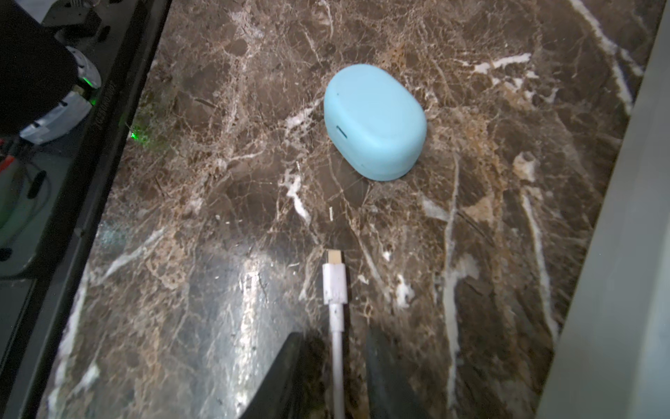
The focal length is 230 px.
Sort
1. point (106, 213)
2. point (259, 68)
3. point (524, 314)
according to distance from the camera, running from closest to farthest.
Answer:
point (524, 314) < point (106, 213) < point (259, 68)

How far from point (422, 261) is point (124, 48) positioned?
0.23 m

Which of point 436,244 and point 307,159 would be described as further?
point 307,159

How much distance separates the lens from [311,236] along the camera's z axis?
4.70 inches

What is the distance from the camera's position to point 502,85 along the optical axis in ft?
0.47

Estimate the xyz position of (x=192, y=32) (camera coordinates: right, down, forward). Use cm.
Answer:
(-10.8, -12.5, 17.9)

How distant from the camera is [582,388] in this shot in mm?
91

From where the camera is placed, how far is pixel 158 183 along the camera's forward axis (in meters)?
0.14

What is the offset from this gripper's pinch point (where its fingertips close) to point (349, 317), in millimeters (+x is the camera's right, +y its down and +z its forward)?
(6, -5, 11)

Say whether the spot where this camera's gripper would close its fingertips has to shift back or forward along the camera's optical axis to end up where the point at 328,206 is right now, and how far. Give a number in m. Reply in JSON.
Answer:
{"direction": "forward", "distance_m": 0.029}

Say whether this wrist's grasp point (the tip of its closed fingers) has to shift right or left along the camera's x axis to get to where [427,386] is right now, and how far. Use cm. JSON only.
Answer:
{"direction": "right", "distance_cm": 3.7}

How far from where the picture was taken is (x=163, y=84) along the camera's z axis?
16.2 centimetres

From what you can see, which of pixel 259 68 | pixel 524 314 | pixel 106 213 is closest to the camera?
pixel 524 314

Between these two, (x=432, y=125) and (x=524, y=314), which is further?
(x=432, y=125)

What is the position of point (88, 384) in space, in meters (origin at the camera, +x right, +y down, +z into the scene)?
(-0.108, 0.072, 0.103)

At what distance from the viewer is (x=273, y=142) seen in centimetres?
14.0

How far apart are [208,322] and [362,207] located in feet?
0.29

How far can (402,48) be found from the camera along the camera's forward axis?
16.0 cm

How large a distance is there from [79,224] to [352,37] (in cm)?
19.8

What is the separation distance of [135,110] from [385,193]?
0.17 meters

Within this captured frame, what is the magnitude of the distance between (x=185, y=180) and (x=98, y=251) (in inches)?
2.15

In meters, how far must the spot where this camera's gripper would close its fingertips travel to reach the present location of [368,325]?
0.02

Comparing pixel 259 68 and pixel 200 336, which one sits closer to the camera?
pixel 200 336

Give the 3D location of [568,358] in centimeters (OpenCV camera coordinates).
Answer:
(9.5, 5.6, 9.4)

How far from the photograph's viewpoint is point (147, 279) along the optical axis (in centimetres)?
11.7

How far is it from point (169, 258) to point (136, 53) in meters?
0.15

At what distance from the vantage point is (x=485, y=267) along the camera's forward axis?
4.31 inches
